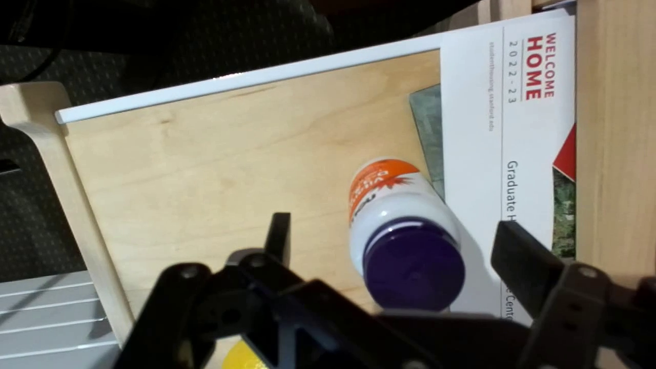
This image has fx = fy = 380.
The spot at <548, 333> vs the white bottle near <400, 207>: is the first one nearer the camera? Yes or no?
yes
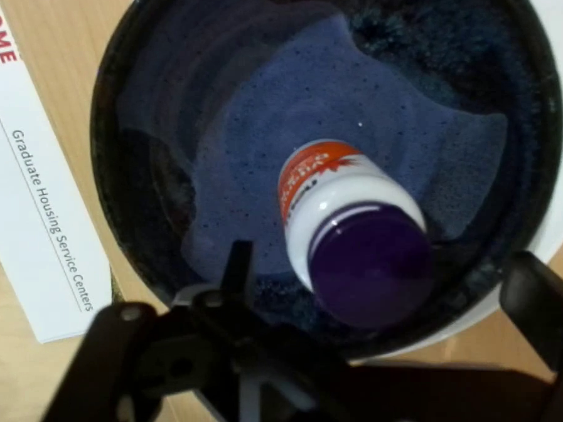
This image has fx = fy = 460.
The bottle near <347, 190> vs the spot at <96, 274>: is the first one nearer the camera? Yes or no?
yes
